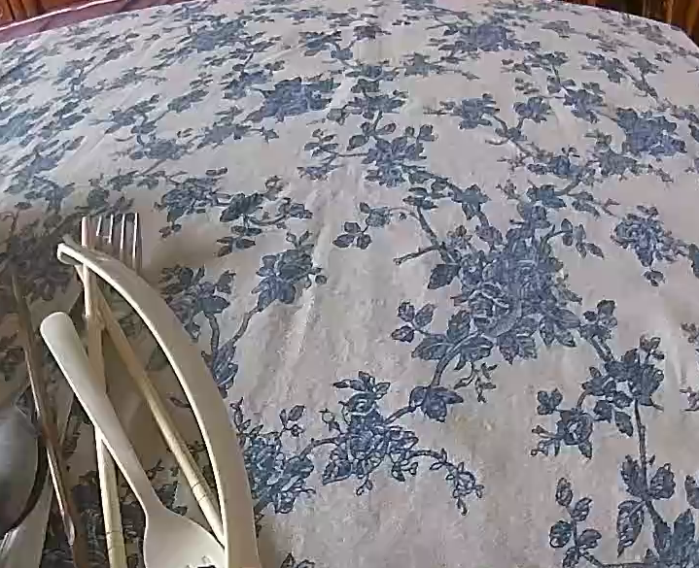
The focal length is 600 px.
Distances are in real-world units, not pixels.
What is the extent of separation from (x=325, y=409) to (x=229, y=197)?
14.3 centimetres

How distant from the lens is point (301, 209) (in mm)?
293

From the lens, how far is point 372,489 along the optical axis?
0.597 ft

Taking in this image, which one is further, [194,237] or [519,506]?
[194,237]

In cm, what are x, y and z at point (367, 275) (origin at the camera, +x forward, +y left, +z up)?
(25.5, -0.8, 0.4)

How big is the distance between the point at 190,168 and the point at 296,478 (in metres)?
0.208

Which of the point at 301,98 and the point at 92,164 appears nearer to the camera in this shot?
the point at 92,164

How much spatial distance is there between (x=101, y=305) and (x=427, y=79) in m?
0.275

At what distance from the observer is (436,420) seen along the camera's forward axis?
200 millimetres

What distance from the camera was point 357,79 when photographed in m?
0.406

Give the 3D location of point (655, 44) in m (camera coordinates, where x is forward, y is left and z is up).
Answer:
(0.490, -0.298, 0.245)

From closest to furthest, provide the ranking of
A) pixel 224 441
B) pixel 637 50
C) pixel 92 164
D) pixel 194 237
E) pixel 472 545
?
1. pixel 224 441
2. pixel 472 545
3. pixel 194 237
4. pixel 92 164
5. pixel 637 50

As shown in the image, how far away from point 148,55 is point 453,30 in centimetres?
26.2

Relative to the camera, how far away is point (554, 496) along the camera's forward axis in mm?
178

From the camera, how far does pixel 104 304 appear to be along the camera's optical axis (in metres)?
0.240

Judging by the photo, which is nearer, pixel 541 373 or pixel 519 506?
pixel 519 506

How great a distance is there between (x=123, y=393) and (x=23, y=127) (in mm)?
321

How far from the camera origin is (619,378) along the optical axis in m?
0.211

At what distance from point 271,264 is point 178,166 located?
114 millimetres

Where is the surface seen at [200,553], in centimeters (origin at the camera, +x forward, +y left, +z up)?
(16.4, 4.4, -8.1)

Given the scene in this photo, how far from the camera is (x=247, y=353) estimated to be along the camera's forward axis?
0.742 feet

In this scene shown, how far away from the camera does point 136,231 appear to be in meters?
0.291

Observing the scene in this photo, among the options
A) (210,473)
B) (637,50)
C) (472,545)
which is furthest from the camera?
(637,50)
